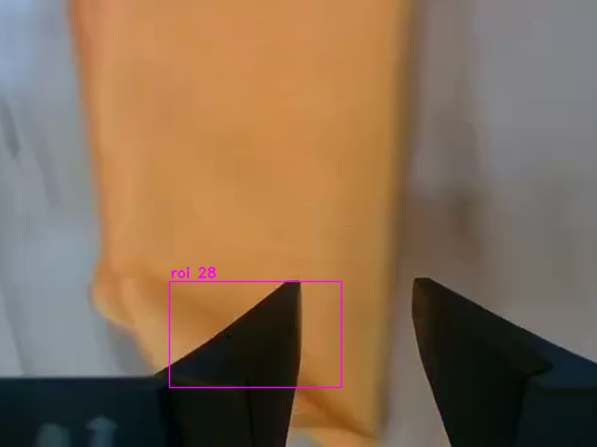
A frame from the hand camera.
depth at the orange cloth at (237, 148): 168 mm
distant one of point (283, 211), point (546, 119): Point (283, 211)
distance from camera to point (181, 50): 174 mm
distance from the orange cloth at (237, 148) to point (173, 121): 37 mm
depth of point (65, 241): 235 mm
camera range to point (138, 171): 198 mm
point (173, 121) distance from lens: 182 mm
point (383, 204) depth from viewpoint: 143 mm
